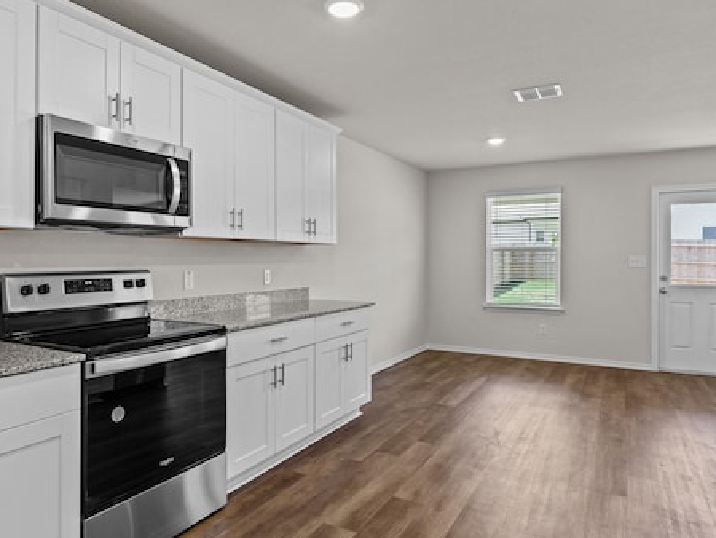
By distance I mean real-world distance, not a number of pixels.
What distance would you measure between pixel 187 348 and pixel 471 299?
197 inches

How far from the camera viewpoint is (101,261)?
2758mm

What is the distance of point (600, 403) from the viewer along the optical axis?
4665 mm

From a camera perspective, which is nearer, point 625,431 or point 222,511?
point 222,511

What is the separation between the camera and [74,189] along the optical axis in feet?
7.27

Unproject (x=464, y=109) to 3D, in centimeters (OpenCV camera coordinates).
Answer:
(84, -126, 417)

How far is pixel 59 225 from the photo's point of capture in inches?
86.0

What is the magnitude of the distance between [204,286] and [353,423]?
1.54m

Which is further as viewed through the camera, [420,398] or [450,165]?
[450,165]

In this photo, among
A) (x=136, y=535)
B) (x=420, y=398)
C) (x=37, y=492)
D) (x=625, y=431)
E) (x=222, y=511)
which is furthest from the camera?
(x=420, y=398)

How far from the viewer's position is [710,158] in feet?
18.5

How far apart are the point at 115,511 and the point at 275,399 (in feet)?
3.66

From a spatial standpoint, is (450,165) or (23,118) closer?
(23,118)

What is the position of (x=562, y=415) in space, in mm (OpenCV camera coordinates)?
(1611, 1155, 4293)

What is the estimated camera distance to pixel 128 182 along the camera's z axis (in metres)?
2.45

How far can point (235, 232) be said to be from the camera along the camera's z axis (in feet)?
10.5

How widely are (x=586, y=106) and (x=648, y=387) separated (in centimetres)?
285

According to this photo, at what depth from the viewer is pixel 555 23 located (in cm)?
266

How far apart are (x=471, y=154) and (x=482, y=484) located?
3.84 meters

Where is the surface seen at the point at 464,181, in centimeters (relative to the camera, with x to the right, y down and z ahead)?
(138, -114, 687)

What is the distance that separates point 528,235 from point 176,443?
523 cm

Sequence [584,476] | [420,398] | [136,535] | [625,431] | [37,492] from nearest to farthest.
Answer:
[37,492]
[136,535]
[584,476]
[625,431]
[420,398]

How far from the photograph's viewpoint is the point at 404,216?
21.0ft
